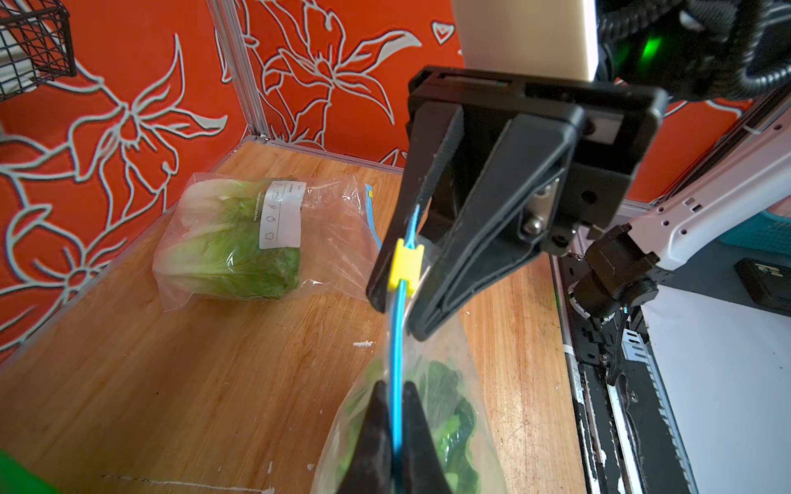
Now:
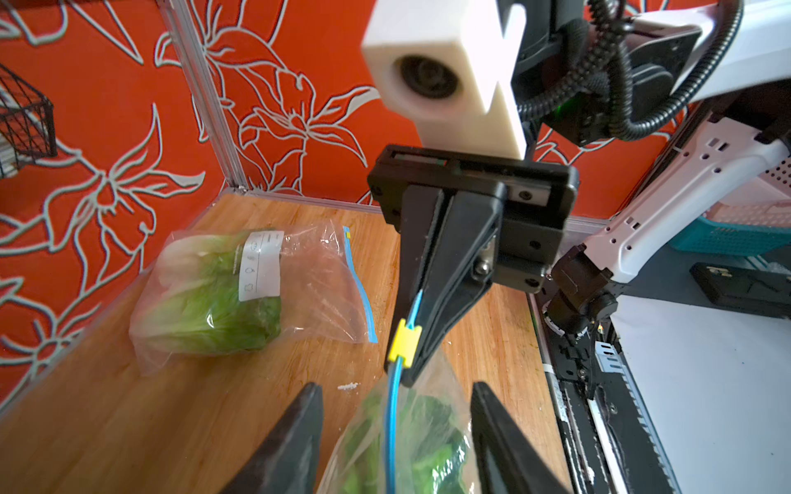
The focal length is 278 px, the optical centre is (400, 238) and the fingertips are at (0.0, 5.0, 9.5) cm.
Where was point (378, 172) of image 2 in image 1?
[423, 92]
